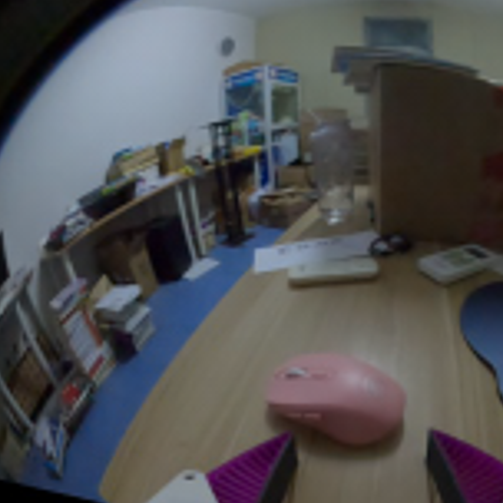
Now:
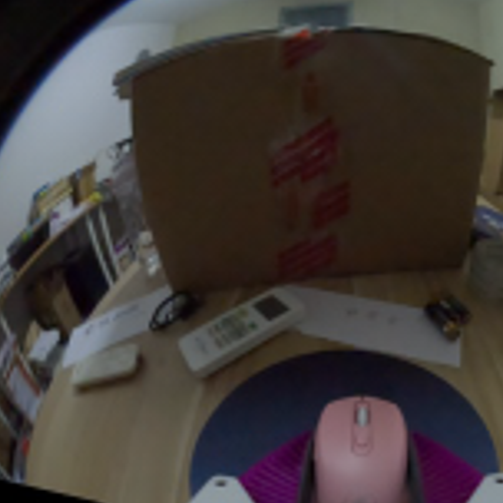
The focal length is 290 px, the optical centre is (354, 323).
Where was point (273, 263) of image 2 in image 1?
[465, 228]
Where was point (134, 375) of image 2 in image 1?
[375, 278]
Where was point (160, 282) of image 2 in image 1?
[354, 230]
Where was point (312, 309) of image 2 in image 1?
[495, 262]
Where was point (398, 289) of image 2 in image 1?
out of view
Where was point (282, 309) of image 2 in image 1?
[484, 255]
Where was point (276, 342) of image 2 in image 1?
[483, 274]
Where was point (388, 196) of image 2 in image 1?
out of view
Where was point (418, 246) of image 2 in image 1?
out of view
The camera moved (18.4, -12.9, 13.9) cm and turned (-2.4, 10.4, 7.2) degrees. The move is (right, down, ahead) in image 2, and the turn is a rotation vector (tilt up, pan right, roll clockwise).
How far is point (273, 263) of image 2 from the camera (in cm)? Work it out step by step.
In image 1: (465, 228)
Lens distortion: too large to triangulate
Estimated depth ≈ 33.9 cm
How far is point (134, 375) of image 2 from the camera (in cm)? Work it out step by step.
In image 1: (375, 278)
Lens distortion: too large to triangulate
Estimated depth ≈ 23.9 cm
